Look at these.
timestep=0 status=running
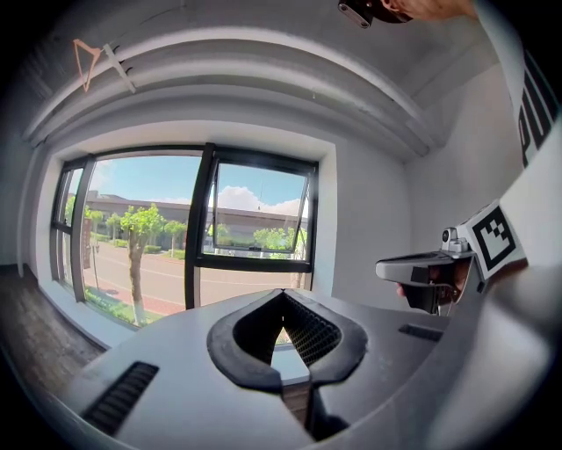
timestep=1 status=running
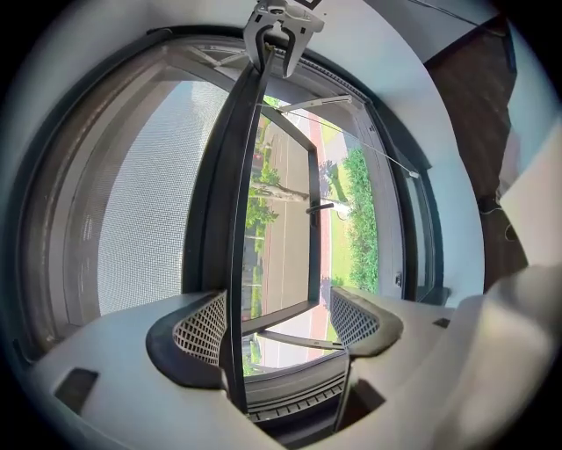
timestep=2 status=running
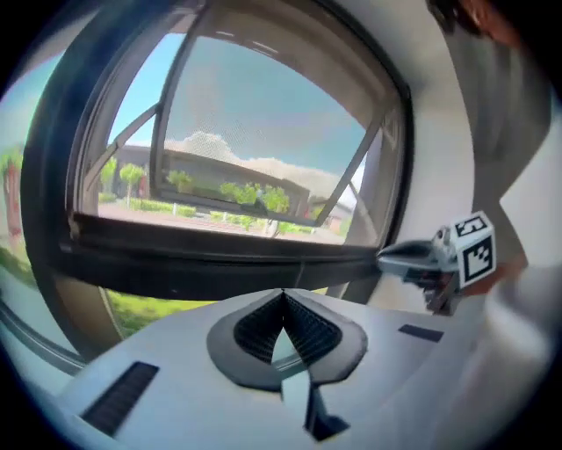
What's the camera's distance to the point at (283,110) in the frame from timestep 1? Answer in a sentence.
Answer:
I'd say 46.0 centimeters.
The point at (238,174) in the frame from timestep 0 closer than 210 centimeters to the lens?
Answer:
yes
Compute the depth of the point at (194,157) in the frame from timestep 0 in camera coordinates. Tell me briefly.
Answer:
Approximately 91.8 centimeters.
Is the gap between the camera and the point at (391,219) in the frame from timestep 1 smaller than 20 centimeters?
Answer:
no
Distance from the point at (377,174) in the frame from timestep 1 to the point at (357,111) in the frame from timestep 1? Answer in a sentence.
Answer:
My estimate is 34.2 centimeters.
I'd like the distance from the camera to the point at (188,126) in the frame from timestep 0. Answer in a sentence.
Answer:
It's about 65.8 centimeters away.
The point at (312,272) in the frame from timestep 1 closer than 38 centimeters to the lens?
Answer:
no
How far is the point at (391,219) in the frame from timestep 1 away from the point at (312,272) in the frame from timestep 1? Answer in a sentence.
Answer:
I'd say 35.3 centimeters.
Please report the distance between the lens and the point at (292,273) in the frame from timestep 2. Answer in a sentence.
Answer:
Its depth is about 23.9 centimeters.
